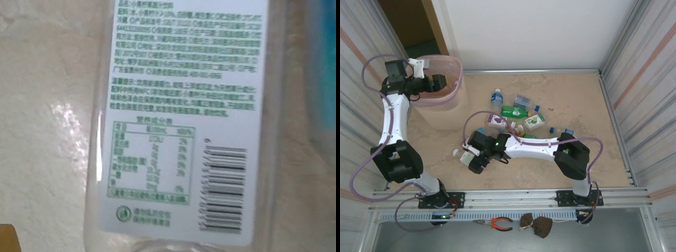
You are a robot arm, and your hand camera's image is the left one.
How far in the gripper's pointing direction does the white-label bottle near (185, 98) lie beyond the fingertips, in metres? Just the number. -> 0.047
